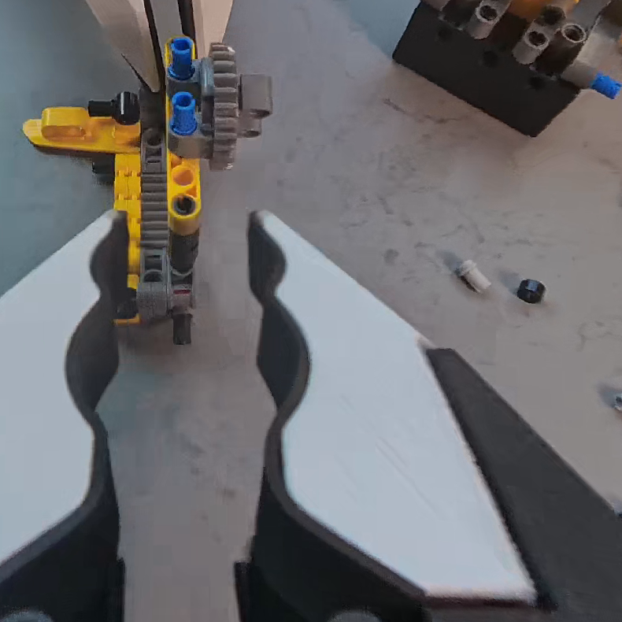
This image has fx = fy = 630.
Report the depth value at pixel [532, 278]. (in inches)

Roughly 8.6 in from the viewpoint.

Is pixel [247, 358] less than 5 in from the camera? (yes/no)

No.

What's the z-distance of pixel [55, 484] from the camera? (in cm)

Around 7.0 cm.

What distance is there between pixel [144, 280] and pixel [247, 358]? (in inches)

Just about 1.6 in.

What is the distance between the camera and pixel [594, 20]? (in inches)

Estimated at 8.5 in.

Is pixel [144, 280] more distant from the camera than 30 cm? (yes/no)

No.

